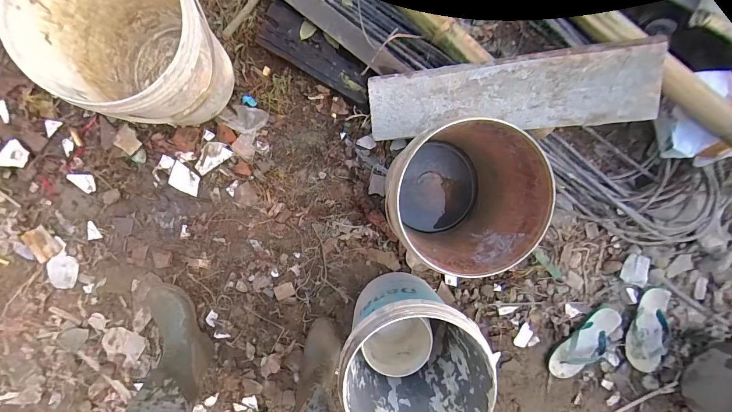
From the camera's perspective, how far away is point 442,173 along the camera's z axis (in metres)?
0.98

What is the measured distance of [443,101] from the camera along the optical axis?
83.8 cm

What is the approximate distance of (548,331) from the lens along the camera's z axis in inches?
39.84

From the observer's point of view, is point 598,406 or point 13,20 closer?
point 13,20

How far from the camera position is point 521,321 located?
1.01m

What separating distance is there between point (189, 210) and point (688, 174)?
1.42 m

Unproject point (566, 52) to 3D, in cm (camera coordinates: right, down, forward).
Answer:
(44.8, -34.2, 74.0)

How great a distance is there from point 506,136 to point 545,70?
0.768 feet

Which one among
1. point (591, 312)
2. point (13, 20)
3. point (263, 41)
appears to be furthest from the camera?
point (591, 312)

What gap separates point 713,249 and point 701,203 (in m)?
0.18

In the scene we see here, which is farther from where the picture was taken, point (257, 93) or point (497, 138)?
point (257, 93)

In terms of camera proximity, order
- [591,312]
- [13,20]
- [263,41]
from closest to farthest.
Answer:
[13,20] < [263,41] < [591,312]

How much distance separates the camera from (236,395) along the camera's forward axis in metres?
0.98

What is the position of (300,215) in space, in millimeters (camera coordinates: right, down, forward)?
(-192, 26, 970)

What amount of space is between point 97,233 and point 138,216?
12.0 cm

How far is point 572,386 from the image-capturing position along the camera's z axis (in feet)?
3.41

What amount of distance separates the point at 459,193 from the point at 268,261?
0.59 meters

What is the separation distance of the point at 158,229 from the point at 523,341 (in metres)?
1.13

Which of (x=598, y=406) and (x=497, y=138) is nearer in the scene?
(x=497, y=138)

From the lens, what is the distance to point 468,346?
769 millimetres

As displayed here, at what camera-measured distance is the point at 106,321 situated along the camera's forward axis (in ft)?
3.10

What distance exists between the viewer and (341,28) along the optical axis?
0.86 meters

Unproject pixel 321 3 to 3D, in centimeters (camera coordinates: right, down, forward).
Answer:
(-11.5, -52.7, 86.4)
